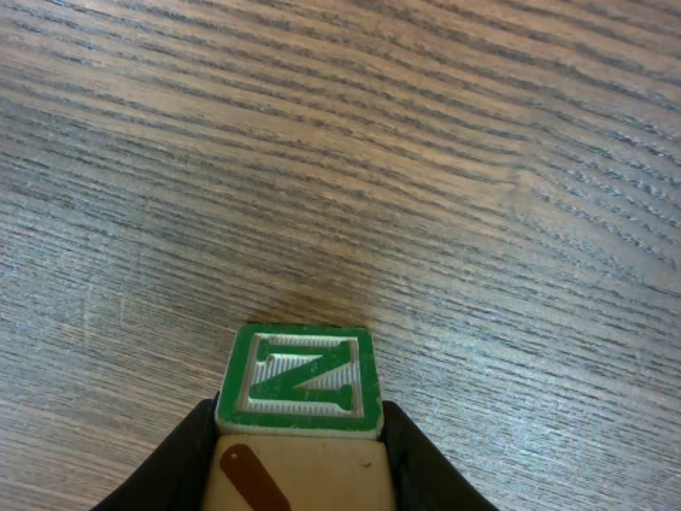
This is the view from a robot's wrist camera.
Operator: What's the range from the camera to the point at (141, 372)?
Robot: Roughly 11.2 cm.
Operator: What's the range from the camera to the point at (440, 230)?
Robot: Roughly 9.4 cm.
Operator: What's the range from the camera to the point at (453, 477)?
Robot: Roughly 6.4 cm.
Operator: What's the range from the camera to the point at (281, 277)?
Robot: Roughly 9.9 cm.
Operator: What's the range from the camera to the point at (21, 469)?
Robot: Roughly 13.0 cm.
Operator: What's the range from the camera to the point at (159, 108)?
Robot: Roughly 8.3 cm.
